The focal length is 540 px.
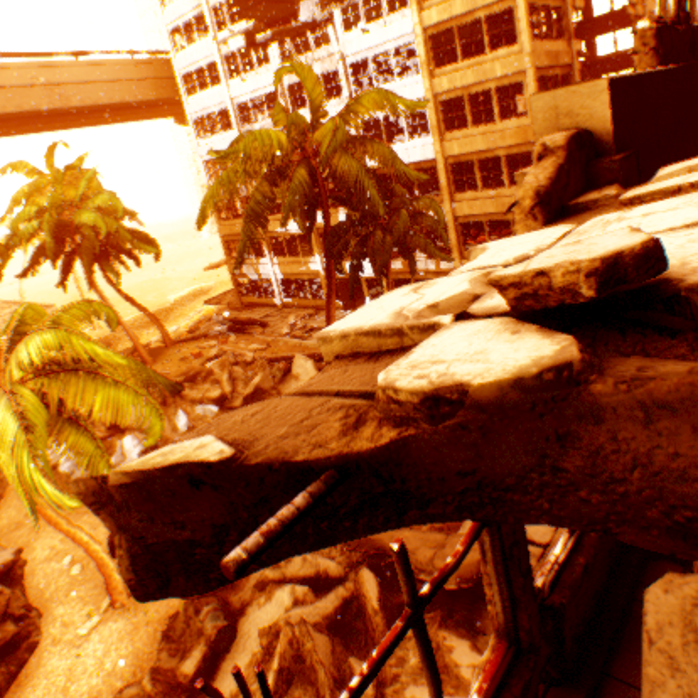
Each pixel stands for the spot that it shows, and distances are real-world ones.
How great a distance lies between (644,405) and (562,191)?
2.20 metres

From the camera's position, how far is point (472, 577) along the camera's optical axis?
437 inches

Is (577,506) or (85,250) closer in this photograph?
(577,506)

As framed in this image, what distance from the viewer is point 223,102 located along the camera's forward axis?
34070mm

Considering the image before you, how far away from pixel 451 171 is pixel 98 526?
20867 mm

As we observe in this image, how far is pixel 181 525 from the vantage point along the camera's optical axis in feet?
4.07

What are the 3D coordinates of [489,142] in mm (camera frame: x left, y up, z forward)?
(-6502, 9618, 23809)

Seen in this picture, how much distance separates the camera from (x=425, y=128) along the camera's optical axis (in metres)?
32.8

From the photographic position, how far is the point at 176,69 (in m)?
35.6

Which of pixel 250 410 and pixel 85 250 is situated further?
pixel 85 250

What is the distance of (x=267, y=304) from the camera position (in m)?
40.0

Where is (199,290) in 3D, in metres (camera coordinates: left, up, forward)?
(14.50, 5.95, 52.06)

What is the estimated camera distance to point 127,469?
113 centimetres

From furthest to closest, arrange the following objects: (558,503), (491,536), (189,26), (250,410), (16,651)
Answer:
(189,26) > (16,651) > (491,536) > (250,410) > (558,503)

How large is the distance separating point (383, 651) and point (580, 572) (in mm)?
1693

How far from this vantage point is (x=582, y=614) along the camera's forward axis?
10.8ft

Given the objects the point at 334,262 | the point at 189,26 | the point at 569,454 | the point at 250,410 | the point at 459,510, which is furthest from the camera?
the point at 189,26

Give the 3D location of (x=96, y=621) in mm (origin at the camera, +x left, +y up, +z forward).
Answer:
(6138, -6471, 14202)

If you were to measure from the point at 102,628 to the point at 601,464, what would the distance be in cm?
1591

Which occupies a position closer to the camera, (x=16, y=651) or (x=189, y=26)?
(x=16, y=651)

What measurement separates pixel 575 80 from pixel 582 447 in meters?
29.3

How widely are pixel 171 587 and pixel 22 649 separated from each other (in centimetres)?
1574

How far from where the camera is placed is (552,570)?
3.13 m
